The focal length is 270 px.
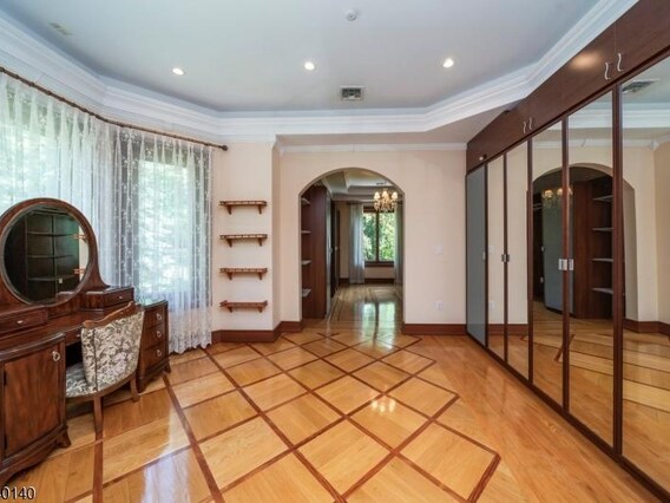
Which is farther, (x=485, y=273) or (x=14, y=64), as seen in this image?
(x=485, y=273)

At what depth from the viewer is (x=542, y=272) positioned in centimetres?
233

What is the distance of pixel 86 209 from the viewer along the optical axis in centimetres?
265

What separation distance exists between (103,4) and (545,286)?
3957 millimetres

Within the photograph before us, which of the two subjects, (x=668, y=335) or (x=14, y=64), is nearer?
(x=668, y=335)

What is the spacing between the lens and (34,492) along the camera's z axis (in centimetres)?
155

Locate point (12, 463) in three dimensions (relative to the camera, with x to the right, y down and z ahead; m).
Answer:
(-1.73, 1.14, 1.58)

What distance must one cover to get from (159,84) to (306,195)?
2519 mm

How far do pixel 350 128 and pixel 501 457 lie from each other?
345cm

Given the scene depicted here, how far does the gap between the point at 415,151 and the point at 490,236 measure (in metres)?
1.60

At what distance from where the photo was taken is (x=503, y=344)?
9.38 feet

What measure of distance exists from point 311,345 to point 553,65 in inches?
147

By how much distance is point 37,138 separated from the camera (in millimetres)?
2268

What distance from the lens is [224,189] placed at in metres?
3.71

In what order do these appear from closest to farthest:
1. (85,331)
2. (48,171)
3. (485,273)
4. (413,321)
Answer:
(85,331)
(48,171)
(485,273)
(413,321)

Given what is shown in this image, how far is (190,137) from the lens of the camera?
136 inches

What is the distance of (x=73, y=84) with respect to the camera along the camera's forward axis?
2600 mm

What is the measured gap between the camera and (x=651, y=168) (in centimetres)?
141

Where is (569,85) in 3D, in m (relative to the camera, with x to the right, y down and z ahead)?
(1.72, -1.21, 1.92)

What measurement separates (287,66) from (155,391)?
3187 mm

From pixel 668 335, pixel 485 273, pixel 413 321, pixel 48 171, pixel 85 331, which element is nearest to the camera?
pixel 668 335

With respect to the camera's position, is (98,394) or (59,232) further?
(59,232)

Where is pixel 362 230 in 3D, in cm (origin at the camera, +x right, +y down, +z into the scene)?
(94, -67, 888)
